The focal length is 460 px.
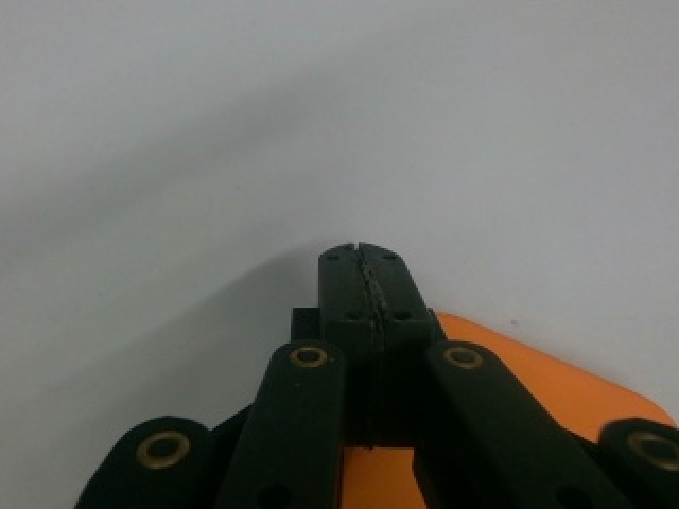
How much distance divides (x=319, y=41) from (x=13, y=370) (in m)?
0.125

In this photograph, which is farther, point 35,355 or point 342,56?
point 342,56

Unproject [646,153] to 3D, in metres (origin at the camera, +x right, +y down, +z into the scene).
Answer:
(0.097, -0.032, 0.151)

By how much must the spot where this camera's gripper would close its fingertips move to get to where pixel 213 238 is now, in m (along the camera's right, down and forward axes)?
(-0.038, -0.012, 0.008)

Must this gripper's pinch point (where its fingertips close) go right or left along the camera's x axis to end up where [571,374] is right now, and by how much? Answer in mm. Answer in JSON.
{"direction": "right", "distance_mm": 46}

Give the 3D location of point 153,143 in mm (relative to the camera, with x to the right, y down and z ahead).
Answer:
(-53, -31, 127)

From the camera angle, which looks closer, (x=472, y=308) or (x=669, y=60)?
(x=472, y=308)

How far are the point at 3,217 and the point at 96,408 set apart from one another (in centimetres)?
5.6

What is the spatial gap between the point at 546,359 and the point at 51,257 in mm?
123

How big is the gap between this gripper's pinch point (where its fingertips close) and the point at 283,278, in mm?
20

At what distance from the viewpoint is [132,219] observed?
0.120m

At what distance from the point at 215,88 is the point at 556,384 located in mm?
118

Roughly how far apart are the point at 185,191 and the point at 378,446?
8.3cm

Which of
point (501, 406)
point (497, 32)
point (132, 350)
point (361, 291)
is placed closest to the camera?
point (501, 406)

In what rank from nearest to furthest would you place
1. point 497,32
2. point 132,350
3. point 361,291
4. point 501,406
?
1. point 501,406
2. point 361,291
3. point 132,350
4. point 497,32

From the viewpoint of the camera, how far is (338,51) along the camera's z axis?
0.145 meters

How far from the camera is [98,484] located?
0.050m

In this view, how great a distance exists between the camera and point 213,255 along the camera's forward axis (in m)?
0.120

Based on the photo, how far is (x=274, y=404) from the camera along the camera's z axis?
6.2 centimetres

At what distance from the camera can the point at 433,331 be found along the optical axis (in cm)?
8.3

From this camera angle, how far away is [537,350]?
125mm

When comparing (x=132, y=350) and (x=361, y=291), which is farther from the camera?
(x=132, y=350)

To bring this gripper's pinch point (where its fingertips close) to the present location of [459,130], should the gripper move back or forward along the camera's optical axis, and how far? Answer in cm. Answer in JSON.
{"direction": "forward", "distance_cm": 2.9}

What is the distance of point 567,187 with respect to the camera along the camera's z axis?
142mm

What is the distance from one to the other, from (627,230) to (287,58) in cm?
11.5

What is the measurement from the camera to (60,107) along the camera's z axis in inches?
4.98

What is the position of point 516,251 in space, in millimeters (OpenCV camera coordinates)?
(50, -1, 134)
